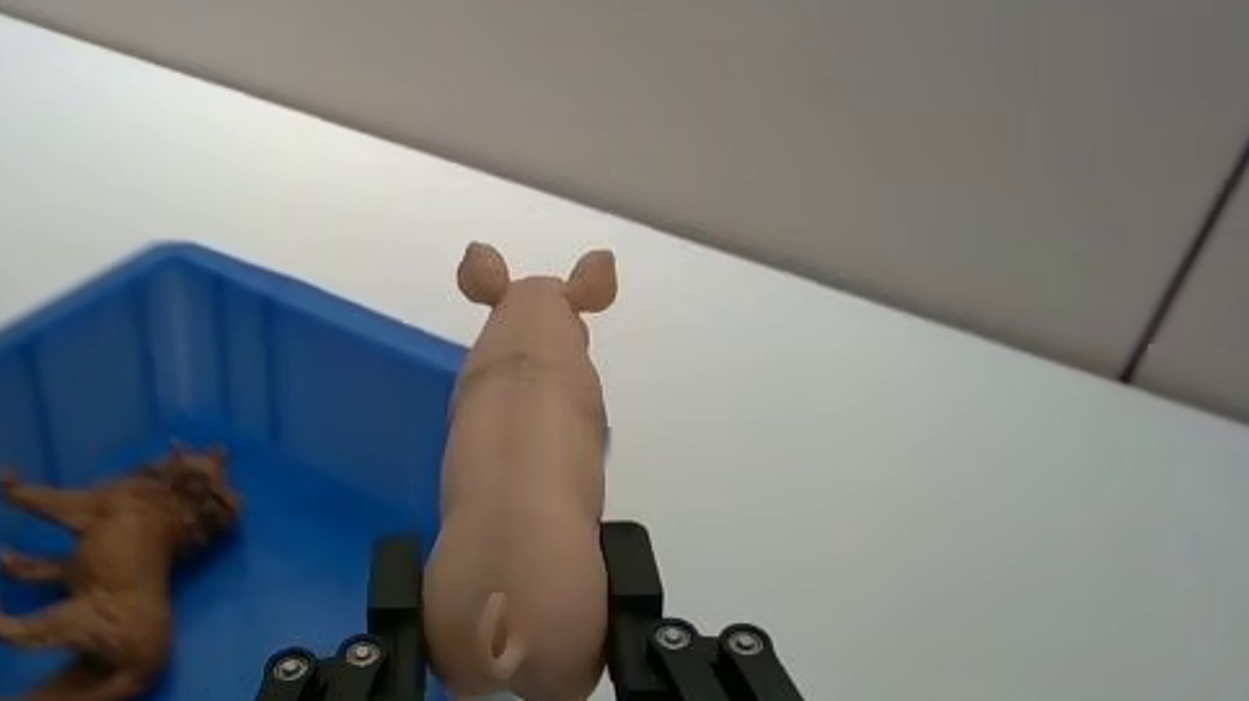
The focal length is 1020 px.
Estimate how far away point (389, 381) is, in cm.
33.4
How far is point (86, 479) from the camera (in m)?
0.354
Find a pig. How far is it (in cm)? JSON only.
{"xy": [518, 572], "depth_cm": 15.3}
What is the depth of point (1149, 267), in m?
0.456
